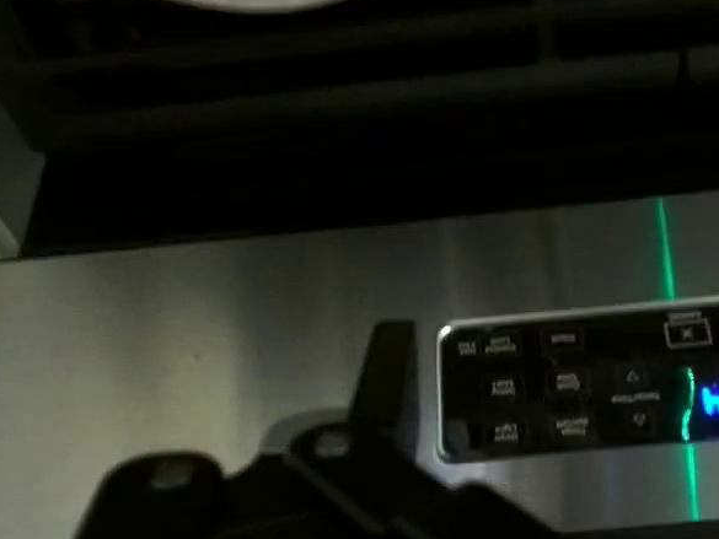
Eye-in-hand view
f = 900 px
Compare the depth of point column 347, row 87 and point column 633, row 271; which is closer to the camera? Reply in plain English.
I'd say point column 633, row 271.
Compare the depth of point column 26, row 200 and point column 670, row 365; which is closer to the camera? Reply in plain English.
I'd say point column 670, row 365.
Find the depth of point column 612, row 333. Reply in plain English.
I'd say 39.6 cm.
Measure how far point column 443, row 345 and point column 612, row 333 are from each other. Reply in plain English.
7.7 cm or so.
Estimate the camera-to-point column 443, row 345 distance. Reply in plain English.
Point column 443, row 345 sits about 41.1 cm away.
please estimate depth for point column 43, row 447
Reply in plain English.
About 42.3 cm from the camera.
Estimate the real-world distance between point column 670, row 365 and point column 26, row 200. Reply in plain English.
Somewhere around 43.0 cm.
